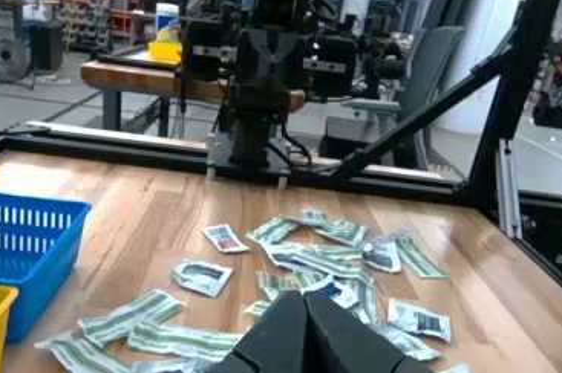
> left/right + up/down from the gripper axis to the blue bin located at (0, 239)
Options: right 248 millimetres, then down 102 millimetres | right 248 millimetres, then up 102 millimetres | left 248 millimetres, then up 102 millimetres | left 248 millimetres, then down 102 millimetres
left 248 millimetres, then down 102 millimetres
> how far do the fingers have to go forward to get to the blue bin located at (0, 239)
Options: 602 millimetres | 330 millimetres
330 millimetres
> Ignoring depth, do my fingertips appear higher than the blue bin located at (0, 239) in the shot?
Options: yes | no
no
